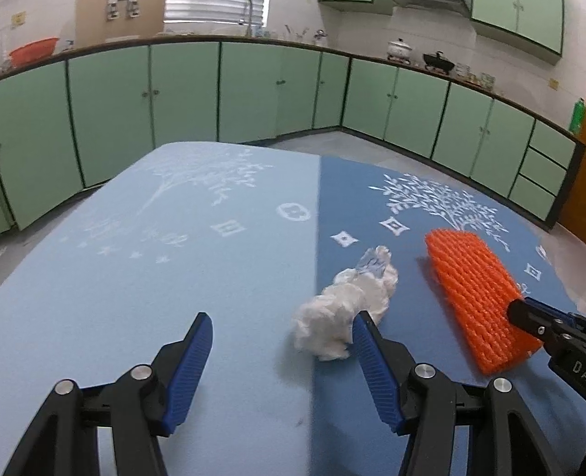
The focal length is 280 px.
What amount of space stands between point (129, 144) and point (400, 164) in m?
1.822

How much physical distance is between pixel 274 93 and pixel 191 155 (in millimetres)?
1649

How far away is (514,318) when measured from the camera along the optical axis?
15.1 centimetres

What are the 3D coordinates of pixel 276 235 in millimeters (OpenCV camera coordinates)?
(-15, -3, 246)

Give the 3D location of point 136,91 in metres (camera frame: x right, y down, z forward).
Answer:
(-0.776, -0.742, 1.116)

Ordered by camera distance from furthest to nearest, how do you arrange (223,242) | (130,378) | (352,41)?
(352,41)
(223,242)
(130,378)

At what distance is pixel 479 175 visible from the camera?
1.793 meters

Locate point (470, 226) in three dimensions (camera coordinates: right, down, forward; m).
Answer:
(0.223, -0.015, 0.304)

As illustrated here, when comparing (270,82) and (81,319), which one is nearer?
(81,319)

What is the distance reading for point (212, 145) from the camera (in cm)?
40.5

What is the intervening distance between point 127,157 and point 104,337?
144.4 centimetres

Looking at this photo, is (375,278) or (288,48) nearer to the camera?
(375,278)

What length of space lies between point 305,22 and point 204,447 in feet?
9.807

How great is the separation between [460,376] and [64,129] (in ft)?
4.977

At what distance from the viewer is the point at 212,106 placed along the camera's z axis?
4.903ft

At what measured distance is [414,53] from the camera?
6.894 ft

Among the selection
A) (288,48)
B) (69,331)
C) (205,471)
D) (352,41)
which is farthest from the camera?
(352,41)

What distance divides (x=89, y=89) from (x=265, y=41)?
109.9 cm

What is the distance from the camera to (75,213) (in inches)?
9.33

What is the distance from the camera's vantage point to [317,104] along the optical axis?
6.990ft

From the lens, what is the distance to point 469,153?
70.10 inches

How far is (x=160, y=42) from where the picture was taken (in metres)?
1.047
